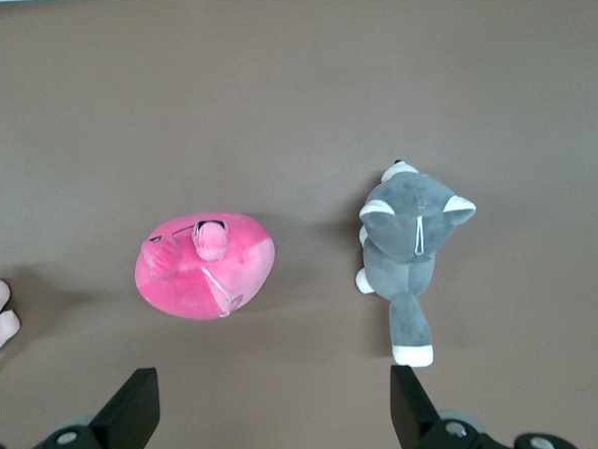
Prompt: What's the depth of the spot at (x=352, y=235) in this frame? In cm, please. Digits only.
Response: 61.8

Prompt: Estimate depth: the spot at (x=23, y=431). In cm, please. Digits only.
Response: 62.4

Prompt: Range to the spot at (x=13, y=317)? In cm, please. Digits only.
Response: 60.8

